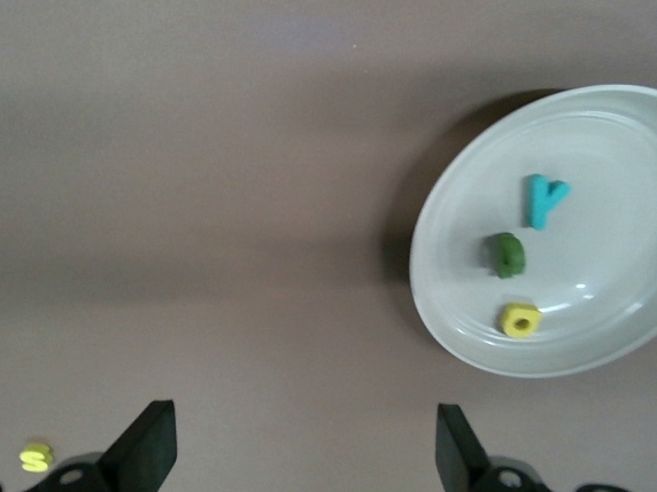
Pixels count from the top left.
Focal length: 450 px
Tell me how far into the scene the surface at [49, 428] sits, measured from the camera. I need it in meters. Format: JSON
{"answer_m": 0.355}
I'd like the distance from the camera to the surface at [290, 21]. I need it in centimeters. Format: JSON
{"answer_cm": 23.1}
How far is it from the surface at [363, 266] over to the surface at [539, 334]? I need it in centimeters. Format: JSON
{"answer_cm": 13.8}
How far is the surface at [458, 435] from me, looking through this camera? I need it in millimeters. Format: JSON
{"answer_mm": 123}
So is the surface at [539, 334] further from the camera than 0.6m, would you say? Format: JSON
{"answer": false}
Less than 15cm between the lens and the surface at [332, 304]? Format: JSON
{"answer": false}
